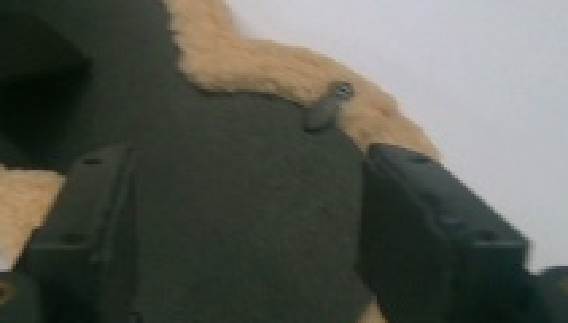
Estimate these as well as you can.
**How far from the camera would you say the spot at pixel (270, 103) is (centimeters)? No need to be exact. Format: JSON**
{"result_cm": 19}

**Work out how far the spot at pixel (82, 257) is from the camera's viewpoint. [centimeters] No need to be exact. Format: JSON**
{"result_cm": 7}

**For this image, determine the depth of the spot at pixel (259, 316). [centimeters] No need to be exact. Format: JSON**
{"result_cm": 16}

